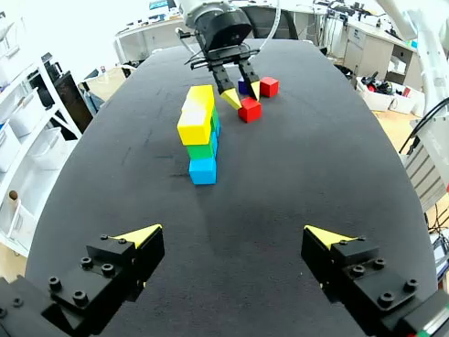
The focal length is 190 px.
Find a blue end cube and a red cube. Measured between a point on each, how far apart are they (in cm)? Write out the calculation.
Blue end cube: at (203, 168), depth ≈ 23.8 cm
Red cube: at (251, 112), depth ≈ 32.4 cm
Gap across the image ≈ 11.4 cm
Depth gap = 32.4 − 23.8 = 8.6 cm
Straight-line distance = √(gap across the image² + depth gap²) = √(11.4² + 8.6²) = 14.3 cm
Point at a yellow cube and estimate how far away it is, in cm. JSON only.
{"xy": [193, 126], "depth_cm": 20.4}
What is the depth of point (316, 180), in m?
0.25
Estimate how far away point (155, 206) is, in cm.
24.2
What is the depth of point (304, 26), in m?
2.11
